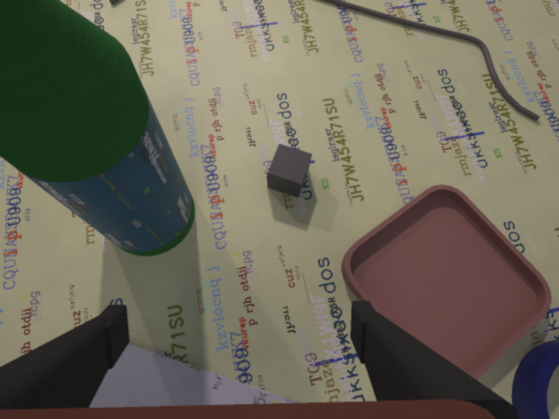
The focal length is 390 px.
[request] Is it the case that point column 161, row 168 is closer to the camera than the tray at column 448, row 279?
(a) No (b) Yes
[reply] b
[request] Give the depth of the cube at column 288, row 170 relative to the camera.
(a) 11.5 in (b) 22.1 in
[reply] a
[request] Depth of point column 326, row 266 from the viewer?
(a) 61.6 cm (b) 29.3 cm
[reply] b
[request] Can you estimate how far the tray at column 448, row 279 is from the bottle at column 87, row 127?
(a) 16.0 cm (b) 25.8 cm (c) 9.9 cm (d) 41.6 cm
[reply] b
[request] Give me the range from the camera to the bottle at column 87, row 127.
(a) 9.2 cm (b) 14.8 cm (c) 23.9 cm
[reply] b
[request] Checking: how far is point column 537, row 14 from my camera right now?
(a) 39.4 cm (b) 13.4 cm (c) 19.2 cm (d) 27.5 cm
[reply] a
